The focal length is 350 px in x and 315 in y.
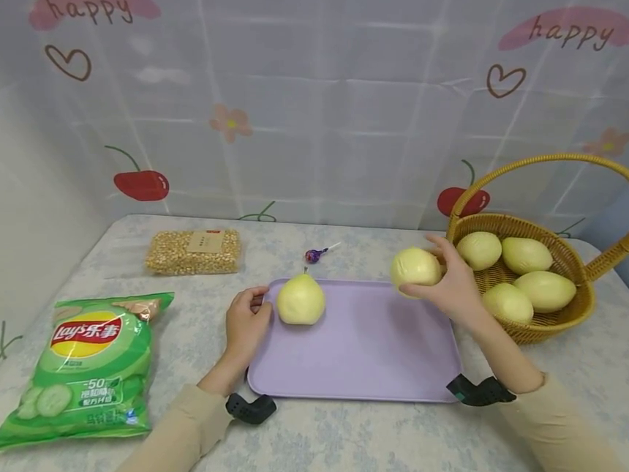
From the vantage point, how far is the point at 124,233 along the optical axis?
713mm

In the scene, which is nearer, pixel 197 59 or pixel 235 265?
pixel 197 59

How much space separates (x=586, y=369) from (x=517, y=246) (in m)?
0.231

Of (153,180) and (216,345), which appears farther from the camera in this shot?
(153,180)

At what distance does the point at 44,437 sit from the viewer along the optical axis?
405 mm

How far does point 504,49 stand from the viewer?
0.466 meters

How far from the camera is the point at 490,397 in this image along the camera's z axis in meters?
0.395

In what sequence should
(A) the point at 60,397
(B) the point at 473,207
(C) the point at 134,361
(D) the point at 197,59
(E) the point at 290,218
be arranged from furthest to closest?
(E) the point at 290,218, (B) the point at 473,207, (D) the point at 197,59, (C) the point at 134,361, (A) the point at 60,397

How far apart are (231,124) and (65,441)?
1.725ft

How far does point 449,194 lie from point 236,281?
43.4 cm

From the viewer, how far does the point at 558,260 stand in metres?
0.596

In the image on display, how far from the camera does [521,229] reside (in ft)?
2.064

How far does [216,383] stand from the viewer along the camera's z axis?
431 mm

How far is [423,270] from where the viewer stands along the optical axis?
0.456 m

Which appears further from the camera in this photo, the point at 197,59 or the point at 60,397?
the point at 197,59

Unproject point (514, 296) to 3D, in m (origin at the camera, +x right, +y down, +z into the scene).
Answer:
(0.297, 0.100, 0.504)

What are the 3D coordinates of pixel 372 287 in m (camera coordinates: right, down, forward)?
(0.100, 0.101, 0.602)

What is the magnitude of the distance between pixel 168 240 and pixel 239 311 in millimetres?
229

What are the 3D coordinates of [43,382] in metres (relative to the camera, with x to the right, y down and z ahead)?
(-0.315, 0.190, 0.415)

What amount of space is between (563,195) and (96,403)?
31.58 inches

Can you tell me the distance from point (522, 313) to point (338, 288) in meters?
0.279

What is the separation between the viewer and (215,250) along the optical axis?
2.052 ft

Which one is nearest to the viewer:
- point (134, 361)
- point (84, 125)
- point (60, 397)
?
point (60, 397)
